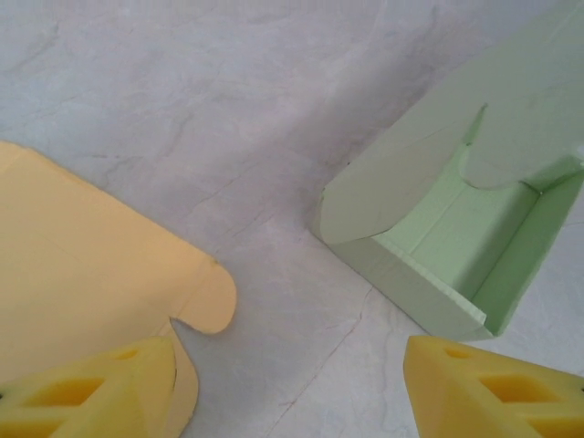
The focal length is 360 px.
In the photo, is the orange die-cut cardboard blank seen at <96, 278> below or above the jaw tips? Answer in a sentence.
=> The orange die-cut cardboard blank seen at <96, 278> appears above the jaw tips in the photo.
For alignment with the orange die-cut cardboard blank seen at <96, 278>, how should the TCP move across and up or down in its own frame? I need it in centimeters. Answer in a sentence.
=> It's 10.7 centimeters left and 4.5 centimeters down in the gripper's frame.
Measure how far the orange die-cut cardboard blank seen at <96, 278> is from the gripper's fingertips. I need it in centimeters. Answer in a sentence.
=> The gap from the gripper tips to the orange die-cut cardboard blank seen at <96, 278> is around 15.1 centimeters.
